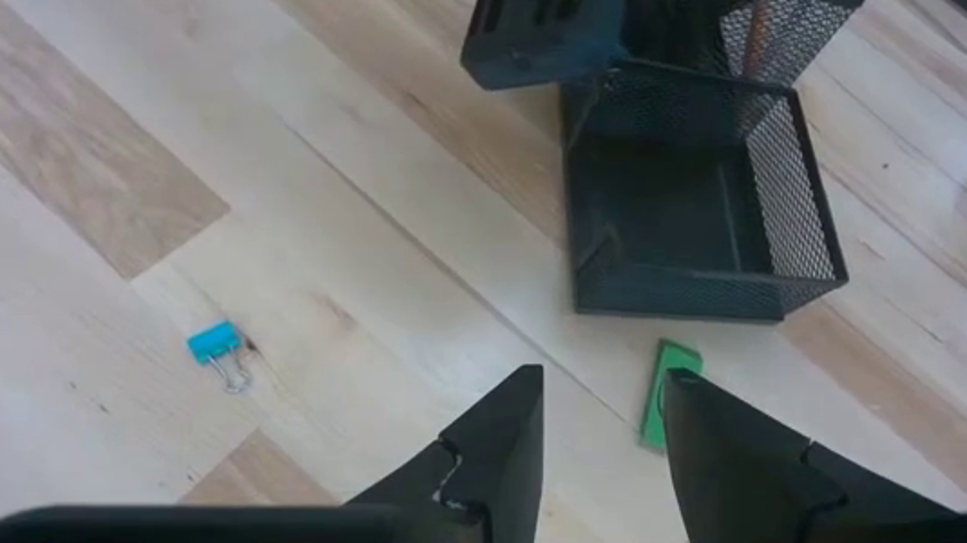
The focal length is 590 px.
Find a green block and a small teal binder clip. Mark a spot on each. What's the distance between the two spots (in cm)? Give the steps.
Green block: at (676, 355), depth ≈ 26.4 cm
Small teal binder clip: at (212, 344), depth ≈ 21.4 cm
Offset in the image plane ≈ 18.1 cm
Depth offset = 26.4 − 21.4 = 5.0 cm
Distance = √(offset in the image plane² + depth offset²) = √(18.1² + 5.0²) = 18.8 cm
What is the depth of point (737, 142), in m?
0.311
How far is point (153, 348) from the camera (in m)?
0.211
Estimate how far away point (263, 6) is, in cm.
28.2
